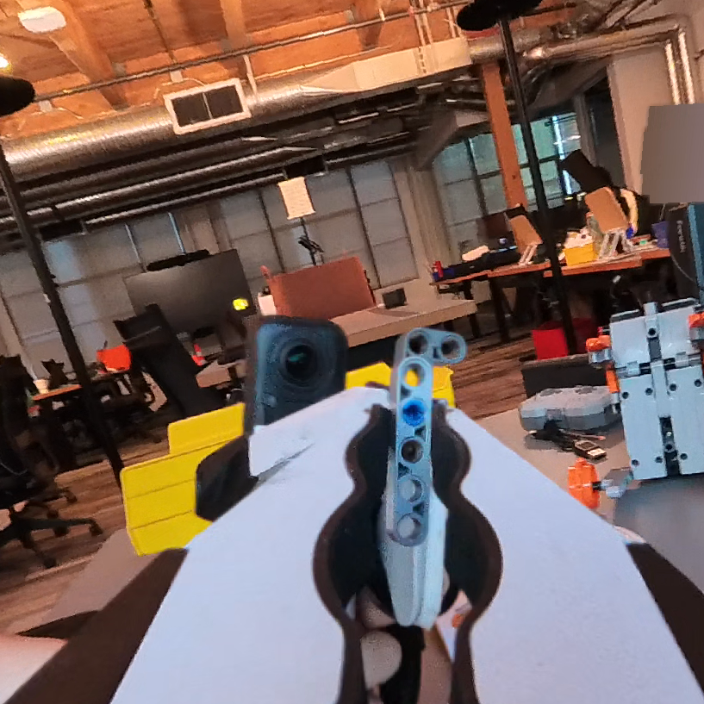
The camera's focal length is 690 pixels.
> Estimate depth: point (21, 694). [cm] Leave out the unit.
7.3
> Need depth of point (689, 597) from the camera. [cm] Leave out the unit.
7.9
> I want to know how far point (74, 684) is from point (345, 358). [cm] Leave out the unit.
25.0
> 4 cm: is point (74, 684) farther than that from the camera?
Yes.
